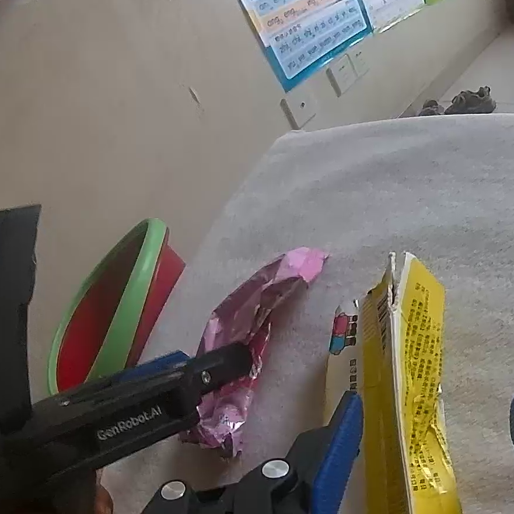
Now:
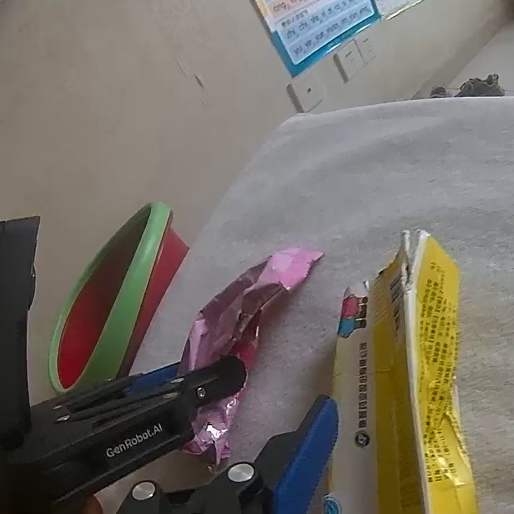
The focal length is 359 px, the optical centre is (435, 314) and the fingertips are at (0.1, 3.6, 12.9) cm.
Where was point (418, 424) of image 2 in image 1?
[403, 436]
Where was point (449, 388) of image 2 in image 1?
[434, 402]
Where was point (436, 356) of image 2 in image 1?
[420, 372]
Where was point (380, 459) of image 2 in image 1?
[368, 469]
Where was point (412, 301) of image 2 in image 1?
[397, 320]
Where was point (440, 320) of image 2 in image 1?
[425, 338]
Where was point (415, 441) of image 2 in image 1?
[400, 453]
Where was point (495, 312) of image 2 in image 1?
[480, 328]
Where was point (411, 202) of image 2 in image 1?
[400, 221]
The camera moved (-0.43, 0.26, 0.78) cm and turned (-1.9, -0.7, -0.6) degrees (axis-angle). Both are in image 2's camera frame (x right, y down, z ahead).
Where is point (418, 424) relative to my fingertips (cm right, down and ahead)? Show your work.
Same point in image 1: (403, 436)
Lens distortion: small
Corrected for the turn = (403, 436) rotated by (1.9, 0.7, 0.6) degrees = (407, 422)
Shift in x = 407 - 418 = -11 px
Pixels from centre = 407 - 435 = -28 px
Depth = (focal length * move right - pixels from centre * move ahead) / shift = (359 * (-0.43) - (-28) * 0.78) / (-11) = (-154.37 - (-21.84)) / (-11) = -132.53 / (-11) = 12.0 cm
Right of the camera = (x - centre x) * depth / focal length = (418 - 435) * 12.0 / 359 = -0.6 cm
Down from the camera = (y - centre y) * depth / focal length = (424 - 314) * 12.0 / 359 = 3.7 cm
Offset = (right, down, depth) - fingertips = (-0.6, 3.7, 12.0) - (0.1, 3.6, 12.9) = (-0.7, 0.1, -0.9) cm
Between the fingers? yes
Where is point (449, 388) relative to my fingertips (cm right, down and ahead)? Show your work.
Same point in image 1: (434, 402)
Lens distortion: too large to triangulate
Depth by eye ~ 13.1 cm
Right of the camera = (x - centre x) * depth / focal length = (449 - 435) * 13.1 / 359 = 0.5 cm
Down from the camera = (y - centre y) * depth / focal length = (388 - 314) * 13.1 / 359 = 2.7 cm
Offset = (right, down, depth) - fingertips = (0.5, 2.7, 13.1) - (0.1, 3.6, 12.9) = (0.4, -0.9, 0.2) cm
Between the fingers? yes
